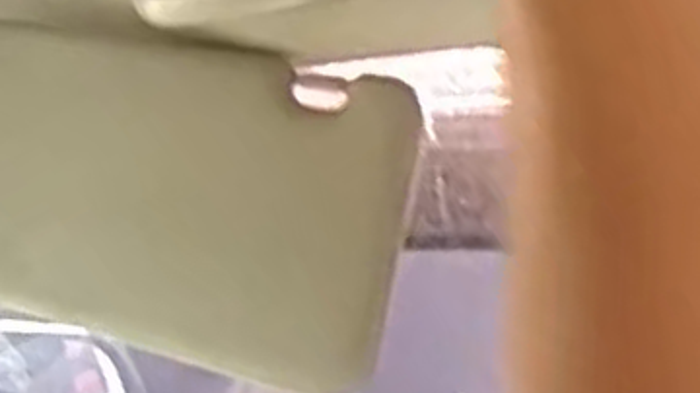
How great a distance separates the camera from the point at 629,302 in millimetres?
270

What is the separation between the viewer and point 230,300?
686 millimetres

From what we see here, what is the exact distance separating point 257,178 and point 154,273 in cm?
7.6

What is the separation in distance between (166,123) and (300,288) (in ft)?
0.362

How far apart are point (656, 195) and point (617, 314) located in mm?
27

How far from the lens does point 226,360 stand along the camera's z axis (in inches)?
26.90

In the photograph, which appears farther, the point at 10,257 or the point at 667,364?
the point at 10,257

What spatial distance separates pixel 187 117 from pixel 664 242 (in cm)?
44.4

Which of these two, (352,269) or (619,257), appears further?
(352,269)

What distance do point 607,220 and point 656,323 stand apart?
23mm

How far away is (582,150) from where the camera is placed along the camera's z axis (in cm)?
28.3

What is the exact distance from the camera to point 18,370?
58.30 inches

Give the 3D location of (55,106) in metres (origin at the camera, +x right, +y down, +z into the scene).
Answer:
(-0.155, -0.047, 0.710)

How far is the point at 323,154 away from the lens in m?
0.675

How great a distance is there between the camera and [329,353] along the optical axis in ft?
2.181

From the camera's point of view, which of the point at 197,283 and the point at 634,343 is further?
the point at 197,283

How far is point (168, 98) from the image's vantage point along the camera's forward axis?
0.694 meters

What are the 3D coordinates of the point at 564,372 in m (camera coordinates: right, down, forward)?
(0.042, 0.034, 0.266)

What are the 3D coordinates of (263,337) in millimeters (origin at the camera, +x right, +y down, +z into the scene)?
(-43, 71, 679)

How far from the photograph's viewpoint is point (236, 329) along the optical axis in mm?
683
